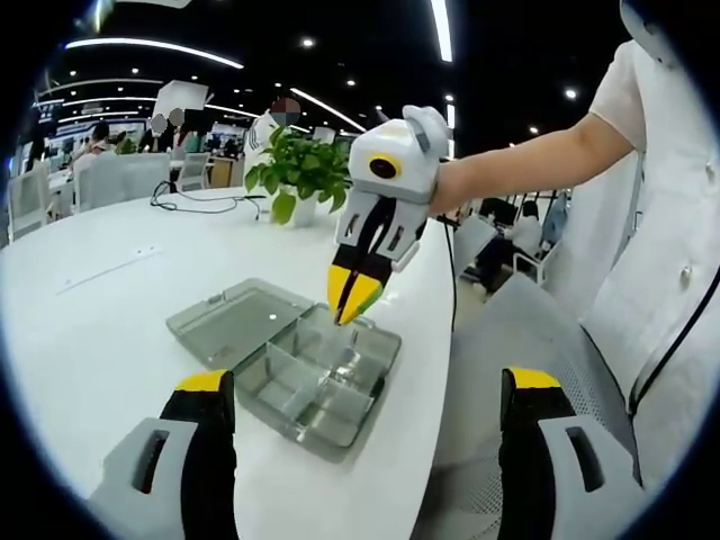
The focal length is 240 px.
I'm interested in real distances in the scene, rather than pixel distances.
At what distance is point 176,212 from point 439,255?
36.54 inches

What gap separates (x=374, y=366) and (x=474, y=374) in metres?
0.137

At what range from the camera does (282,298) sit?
12.24 inches

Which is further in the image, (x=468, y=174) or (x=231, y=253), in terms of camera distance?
(x=231, y=253)

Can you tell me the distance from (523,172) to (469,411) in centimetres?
29.9

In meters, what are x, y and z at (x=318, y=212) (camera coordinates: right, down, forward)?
(-0.197, -0.238, 0.974)

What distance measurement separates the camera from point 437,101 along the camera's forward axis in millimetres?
3441

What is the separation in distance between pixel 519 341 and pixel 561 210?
2.807 metres

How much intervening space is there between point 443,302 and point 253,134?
1.399 meters

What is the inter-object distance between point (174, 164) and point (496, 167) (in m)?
3.191

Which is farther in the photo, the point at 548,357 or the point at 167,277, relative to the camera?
the point at 167,277

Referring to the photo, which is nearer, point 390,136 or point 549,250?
point 390,136

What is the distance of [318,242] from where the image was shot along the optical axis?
628 mm

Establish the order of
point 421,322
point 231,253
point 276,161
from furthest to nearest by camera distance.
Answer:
point 276,161, point 231,253, point 421,322

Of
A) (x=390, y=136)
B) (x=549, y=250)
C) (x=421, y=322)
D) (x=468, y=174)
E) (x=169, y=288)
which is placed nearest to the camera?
(x=390, y=136)

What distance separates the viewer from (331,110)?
14.934 ft

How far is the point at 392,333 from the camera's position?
0.271 m

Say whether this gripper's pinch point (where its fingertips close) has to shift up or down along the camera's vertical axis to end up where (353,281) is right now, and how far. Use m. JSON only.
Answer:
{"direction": "up", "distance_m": 0.047}

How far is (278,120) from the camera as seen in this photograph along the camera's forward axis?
1.226 m

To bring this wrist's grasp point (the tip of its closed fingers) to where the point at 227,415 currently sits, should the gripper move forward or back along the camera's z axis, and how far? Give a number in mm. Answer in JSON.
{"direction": "back", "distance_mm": 51}

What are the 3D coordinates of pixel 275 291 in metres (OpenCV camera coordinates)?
(-0.127, 0.034, 0.316)

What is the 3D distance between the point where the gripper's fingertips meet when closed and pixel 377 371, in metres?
0.164

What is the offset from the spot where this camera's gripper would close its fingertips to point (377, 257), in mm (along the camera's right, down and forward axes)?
(7, -68, 85)

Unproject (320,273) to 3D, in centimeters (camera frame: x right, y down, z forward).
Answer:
(-9.0, 1.2, 46.7)

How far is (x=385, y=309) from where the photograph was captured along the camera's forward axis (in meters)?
0.404

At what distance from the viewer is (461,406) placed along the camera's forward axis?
0.238 m

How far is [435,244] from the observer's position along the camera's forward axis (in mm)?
968
